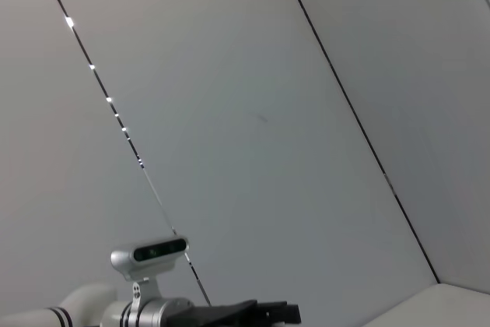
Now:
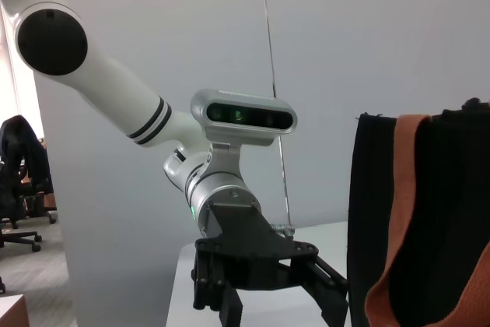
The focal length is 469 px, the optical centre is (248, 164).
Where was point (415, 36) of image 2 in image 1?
[297, 171]
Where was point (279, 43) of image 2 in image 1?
[178, 221]
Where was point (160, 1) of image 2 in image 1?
[52, 225]
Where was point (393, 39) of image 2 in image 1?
[278, 180]
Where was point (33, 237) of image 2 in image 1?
out of view
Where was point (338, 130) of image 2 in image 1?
[261, 278]
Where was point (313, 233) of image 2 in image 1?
out of view
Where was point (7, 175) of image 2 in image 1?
out of view
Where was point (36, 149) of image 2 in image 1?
out of view
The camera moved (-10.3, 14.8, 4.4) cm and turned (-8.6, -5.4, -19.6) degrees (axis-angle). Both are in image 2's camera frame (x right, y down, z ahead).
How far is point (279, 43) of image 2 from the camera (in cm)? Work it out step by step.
In image 1: (178, 221)
Lens distortion: small
Without the rotation = (178, 221) rotated by (8.6, 5.4, 19.6) degrees = (219, 132)
Parallax in y = 132 - 43 = 89 px
Pixels from centre = 132 - 164 = -32 px
Depth = (focal length × move down - pixels from centre × move ahead) / parallax = (469 × 14.8 - (-32) × 4.4) / 89 = (6941.2 - (-140.8)) / 89 = 7082 / 89 = 79.6 cm
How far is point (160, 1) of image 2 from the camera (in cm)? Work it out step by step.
In image 1: (52, 225)
Lens distortion: small
Without the rotation = (52, 225) rotated by (8.6, 5.4, 19.6) degrees = (104, 95)
Parallax in y = 95 - 1 = 94 px
Pixels from centre = 95 - 164 = -69 px
Depth = (focal length × move down - pixels from centre × move ahead) / parallax = (469 × 14.8 - (-69) × 4.4) / 94 = (6941.2 - (-303.6)) / 94 = 7244.8 / 94 = 77.1 cm
